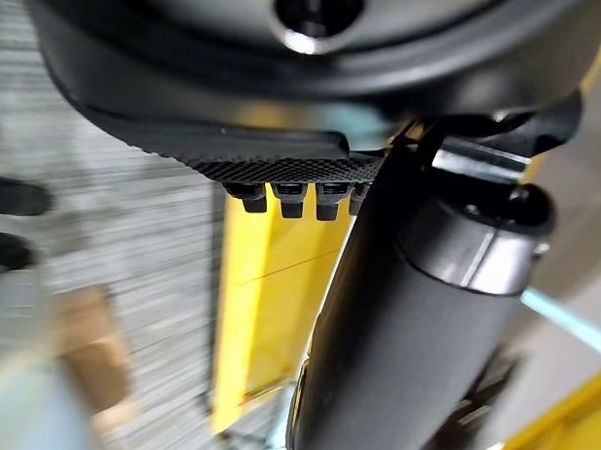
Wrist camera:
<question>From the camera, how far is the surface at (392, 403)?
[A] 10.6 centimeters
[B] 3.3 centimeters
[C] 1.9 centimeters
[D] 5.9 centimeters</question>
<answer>[D] 5.9 centimeters</answer>
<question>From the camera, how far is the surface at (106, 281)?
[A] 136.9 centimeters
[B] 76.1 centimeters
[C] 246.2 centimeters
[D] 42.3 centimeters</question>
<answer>[B] 76.1 centimeters</answer>
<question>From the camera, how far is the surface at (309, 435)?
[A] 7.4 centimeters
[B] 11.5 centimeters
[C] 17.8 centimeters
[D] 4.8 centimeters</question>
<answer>[A] 7.4 centimeters</answer>
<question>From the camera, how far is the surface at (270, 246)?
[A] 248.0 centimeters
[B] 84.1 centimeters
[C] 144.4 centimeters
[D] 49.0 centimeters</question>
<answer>[B] 84.1 centimeters</answer>
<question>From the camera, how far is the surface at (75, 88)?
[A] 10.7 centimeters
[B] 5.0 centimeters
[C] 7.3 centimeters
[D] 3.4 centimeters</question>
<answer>[B] 5.0 centimeters</answer>
